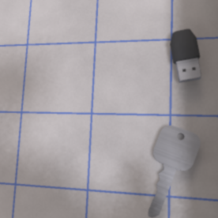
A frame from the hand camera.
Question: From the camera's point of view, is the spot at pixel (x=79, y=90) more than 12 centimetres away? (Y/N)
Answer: Y

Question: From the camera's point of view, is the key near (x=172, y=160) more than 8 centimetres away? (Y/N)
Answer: Y

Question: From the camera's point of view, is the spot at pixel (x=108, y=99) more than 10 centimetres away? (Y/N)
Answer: Y

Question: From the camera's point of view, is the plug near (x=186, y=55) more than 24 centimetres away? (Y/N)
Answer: N

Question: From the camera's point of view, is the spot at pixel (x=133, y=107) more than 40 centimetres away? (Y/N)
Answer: N

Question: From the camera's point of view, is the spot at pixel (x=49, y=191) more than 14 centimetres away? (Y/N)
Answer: Y

